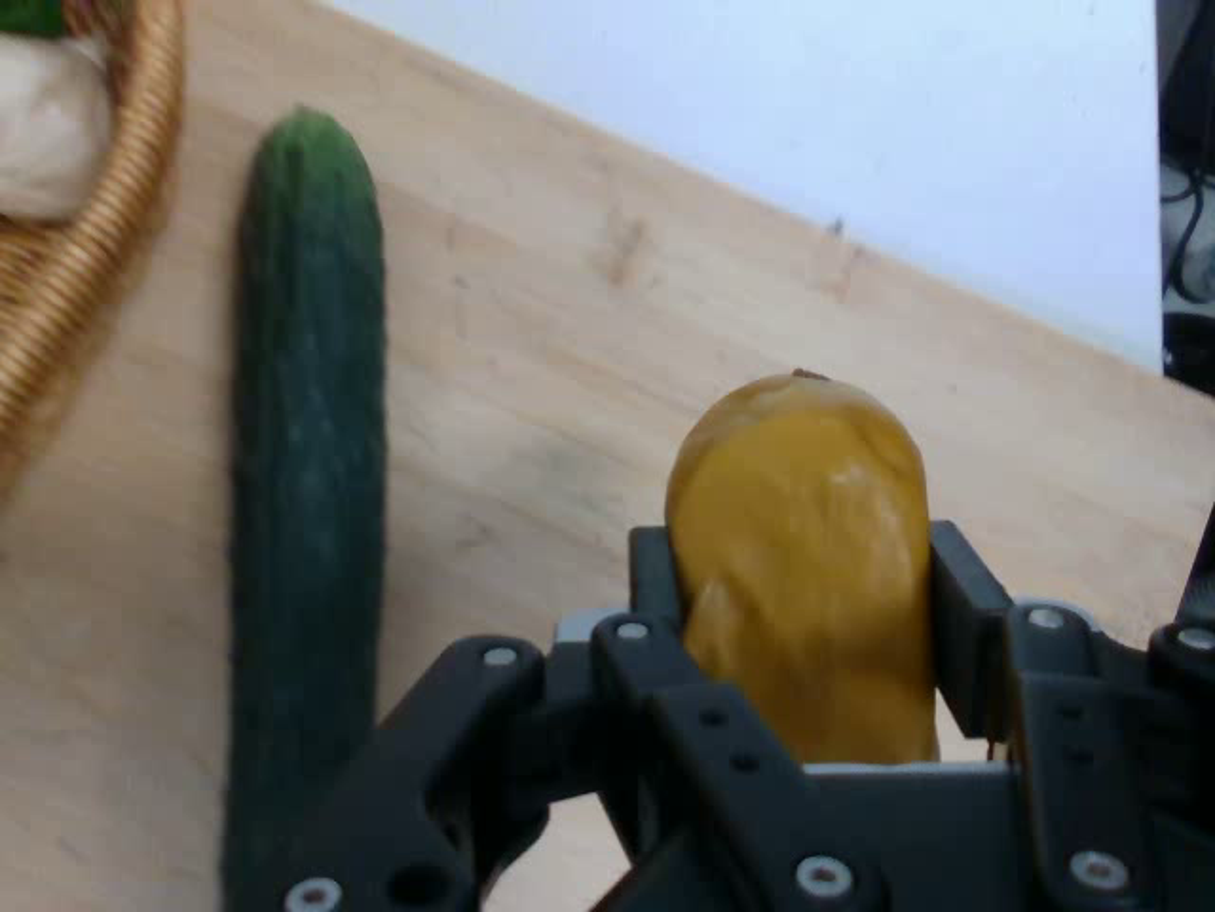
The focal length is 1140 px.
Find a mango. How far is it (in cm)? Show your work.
Pixel: (805, 553)
Endpoints: (678, 574), (929, 563)
Size in pixels = sqrt((929 - 678)^2 + (574 - 563)^2) = 251 px
Actual size: about 3.9 cm
Depth = focal length * actual size / size in pixels = 1140 * 3.9 / 251 = 17.7 cm
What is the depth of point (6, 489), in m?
0.303
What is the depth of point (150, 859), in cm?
29.3
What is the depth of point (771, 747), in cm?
11.2
